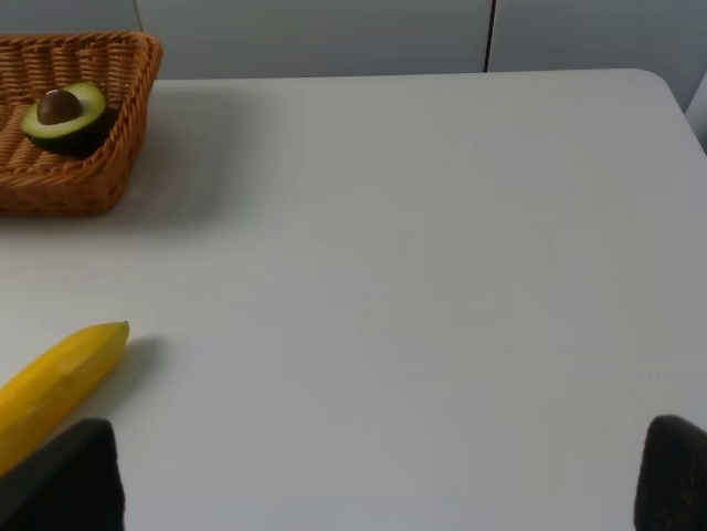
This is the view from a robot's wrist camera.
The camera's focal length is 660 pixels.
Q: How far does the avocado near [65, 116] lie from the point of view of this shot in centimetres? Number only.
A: 53.4
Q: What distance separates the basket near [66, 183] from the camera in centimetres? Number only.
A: 46.9
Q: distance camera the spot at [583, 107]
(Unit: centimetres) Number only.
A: 61.4
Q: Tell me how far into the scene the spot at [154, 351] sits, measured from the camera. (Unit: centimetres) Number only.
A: 44.5
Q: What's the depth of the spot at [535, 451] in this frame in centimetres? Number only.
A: 39.1
